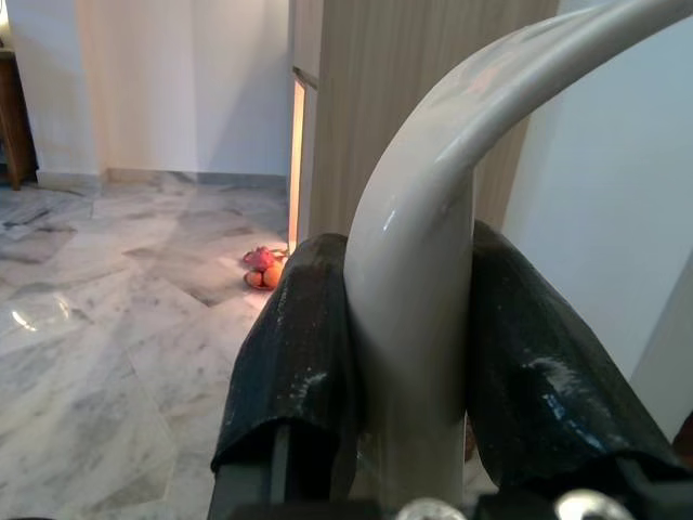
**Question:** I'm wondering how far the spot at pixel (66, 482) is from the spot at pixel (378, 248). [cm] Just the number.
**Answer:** 105

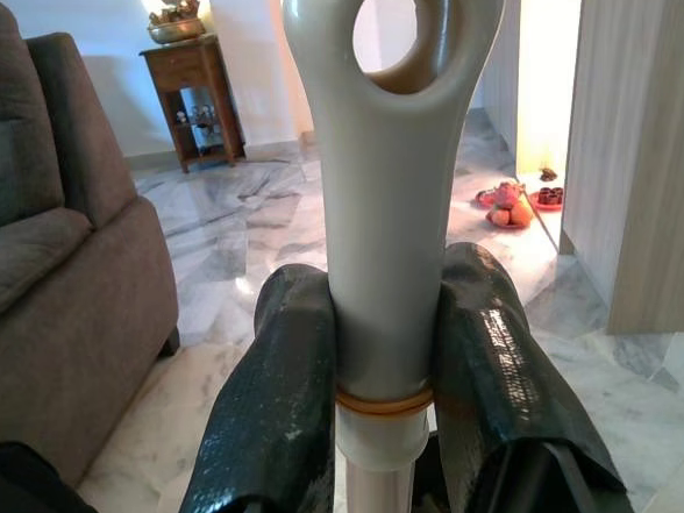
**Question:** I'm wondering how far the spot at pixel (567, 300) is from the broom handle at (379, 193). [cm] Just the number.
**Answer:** 131

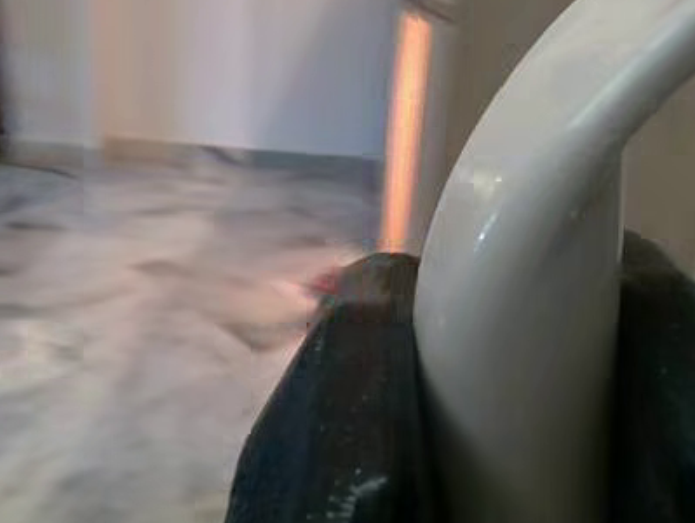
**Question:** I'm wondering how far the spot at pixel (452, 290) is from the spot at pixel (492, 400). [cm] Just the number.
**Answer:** 1

